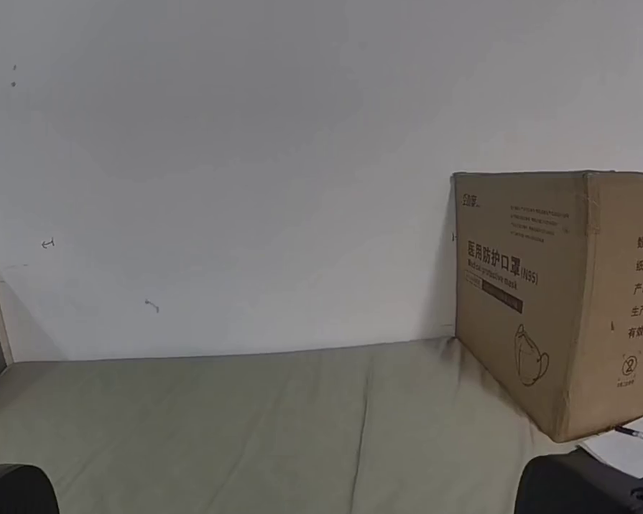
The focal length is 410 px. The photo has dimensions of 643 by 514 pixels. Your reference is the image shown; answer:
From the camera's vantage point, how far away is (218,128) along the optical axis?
1.101m

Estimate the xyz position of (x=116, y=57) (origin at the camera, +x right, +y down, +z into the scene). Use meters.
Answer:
(-0.604, -0.611, 1.036)

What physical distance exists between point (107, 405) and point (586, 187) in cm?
110.7

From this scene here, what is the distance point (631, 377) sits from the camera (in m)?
0.635

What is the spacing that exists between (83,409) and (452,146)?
1236 mm

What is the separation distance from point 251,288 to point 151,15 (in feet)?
2.921

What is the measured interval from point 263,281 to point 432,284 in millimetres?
509

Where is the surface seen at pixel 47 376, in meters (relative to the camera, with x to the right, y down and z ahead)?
(-0.830, 0.364, 1.024)

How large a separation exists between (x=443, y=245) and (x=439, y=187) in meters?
0.176

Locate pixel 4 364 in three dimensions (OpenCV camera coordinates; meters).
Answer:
(-1.069, 0.361, 1.075)

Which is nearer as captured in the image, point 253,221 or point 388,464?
point 388,464

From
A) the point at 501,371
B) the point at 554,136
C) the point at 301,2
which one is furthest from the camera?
the point at 554,136

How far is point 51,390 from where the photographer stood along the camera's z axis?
0.937 meters

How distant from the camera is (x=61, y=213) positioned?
3.592 feet

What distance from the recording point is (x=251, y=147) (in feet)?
3.667

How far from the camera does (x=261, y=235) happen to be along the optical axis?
3.804 ft

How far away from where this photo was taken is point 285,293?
1.191 meters

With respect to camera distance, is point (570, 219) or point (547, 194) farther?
point (547, 194)

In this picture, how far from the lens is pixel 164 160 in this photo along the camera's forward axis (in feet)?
3.615

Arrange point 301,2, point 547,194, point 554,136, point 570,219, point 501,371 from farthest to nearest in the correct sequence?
point 554,136 > point 301,2 > point 501,371 > point 547,194 > point 570,219

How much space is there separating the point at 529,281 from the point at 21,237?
1.444 meters

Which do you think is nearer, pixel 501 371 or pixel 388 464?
pixel 388 464

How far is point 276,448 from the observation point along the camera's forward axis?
0.715m
